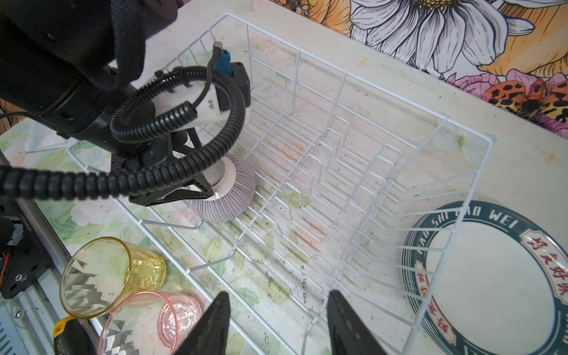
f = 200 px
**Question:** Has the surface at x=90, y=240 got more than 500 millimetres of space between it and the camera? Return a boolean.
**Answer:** false

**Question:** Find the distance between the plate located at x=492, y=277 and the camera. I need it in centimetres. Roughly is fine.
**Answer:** about 27 centimetres

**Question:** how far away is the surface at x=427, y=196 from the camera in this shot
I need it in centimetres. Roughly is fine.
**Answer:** about 31 centimetres

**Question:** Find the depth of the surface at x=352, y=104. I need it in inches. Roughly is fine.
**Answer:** about 16 inches

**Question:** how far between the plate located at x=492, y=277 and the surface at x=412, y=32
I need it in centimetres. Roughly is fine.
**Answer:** about 45 centimetres

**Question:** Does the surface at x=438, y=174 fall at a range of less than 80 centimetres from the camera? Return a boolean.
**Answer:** true

